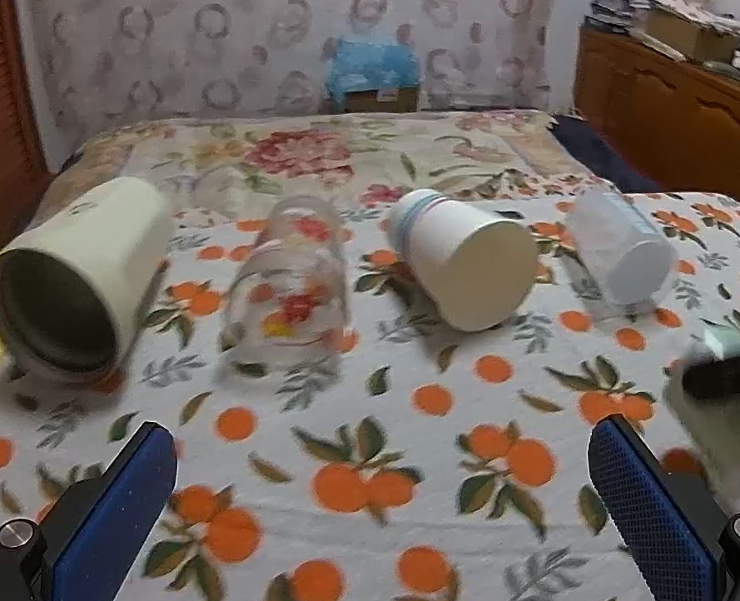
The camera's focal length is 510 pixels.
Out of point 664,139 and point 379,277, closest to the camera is point 379,277.
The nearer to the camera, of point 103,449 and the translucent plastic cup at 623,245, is point 103,449.
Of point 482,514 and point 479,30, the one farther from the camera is point 479,30.
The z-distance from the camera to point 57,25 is 1.602 m.
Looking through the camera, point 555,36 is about 2.009 m away.
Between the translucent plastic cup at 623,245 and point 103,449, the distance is 0.319 m.
